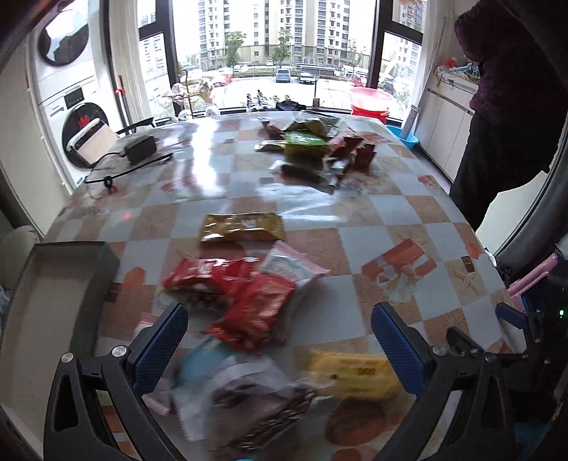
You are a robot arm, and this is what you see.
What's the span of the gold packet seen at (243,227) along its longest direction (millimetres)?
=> Around 94 mm, longest side.
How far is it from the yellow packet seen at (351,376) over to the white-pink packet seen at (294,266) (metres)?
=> It's about 0.106 m.
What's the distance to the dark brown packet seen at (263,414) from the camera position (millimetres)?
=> Depth: 102 mm.
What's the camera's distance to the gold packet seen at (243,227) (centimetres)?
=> Close to 22.9 cm.
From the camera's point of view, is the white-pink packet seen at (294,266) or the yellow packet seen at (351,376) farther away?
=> the white-pink packet
